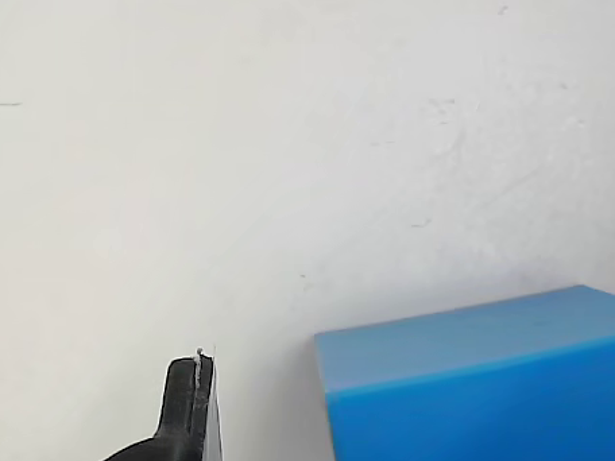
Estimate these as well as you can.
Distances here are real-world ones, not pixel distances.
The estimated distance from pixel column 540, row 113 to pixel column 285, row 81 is 2.0 in.
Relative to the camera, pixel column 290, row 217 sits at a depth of 6.9 in.
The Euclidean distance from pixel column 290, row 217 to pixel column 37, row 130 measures 2.1 in.
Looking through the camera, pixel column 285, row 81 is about 6.9 in away.
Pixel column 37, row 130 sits 6.9 in from the camera.
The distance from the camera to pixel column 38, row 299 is 6.9 in.
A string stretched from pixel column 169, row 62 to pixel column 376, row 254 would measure 2.1 in.
